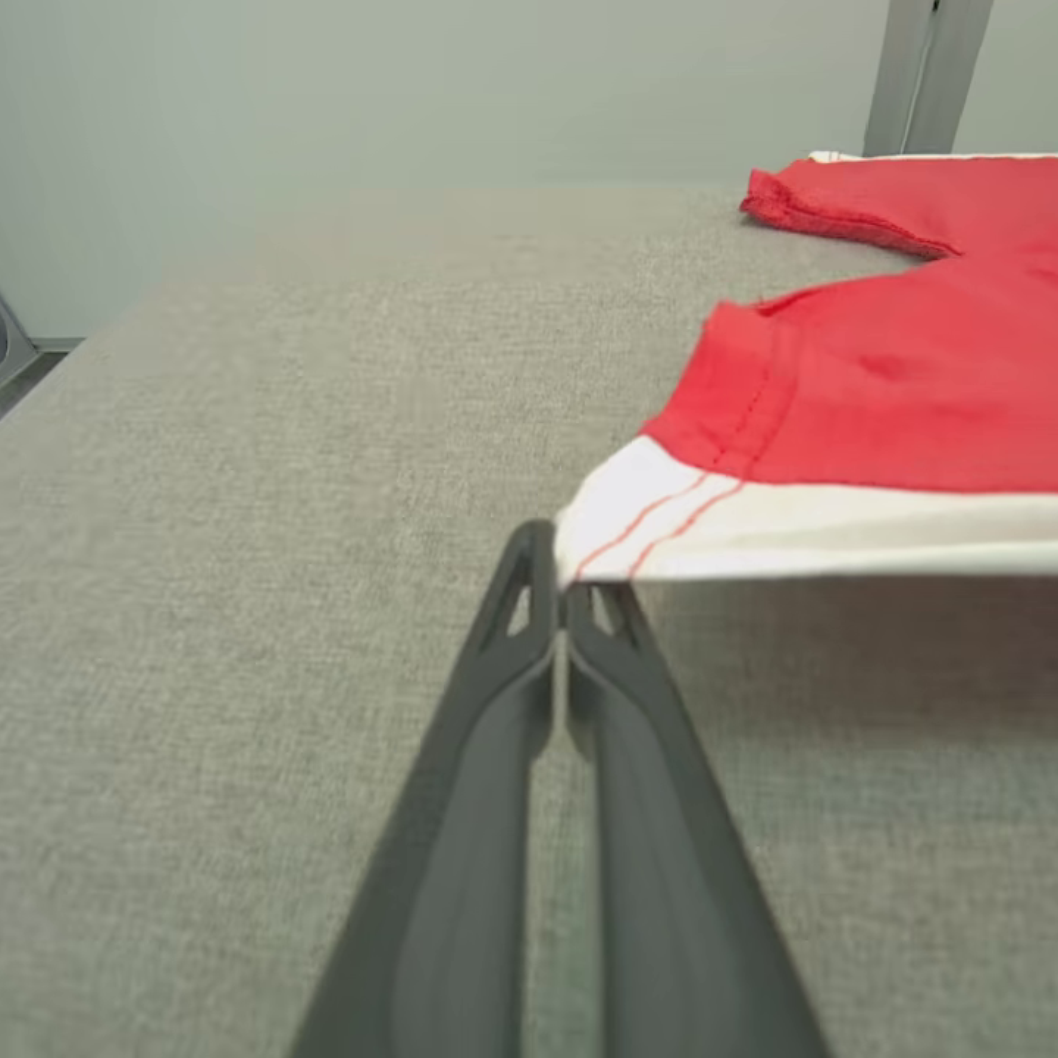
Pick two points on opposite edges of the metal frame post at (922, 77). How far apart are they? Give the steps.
Physical size ≈ 7.4 cm
Opposite edges: (877, 68), (968, 86)
Apparent size = √((968 − 877)² + (86 − 68)²) = 93 px
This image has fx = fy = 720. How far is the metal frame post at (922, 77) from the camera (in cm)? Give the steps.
Depth = focal length × physical size / apparent size = 720 × 7.4 / 93 = 57.3 cm
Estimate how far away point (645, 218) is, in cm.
31.0
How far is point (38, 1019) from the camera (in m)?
0.120
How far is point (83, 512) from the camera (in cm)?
21.2
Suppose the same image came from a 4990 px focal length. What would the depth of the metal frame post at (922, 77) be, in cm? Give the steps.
Depth = focal length × physical size / apparent size = 4990 × 7.4 / 93 = 397.1 cm
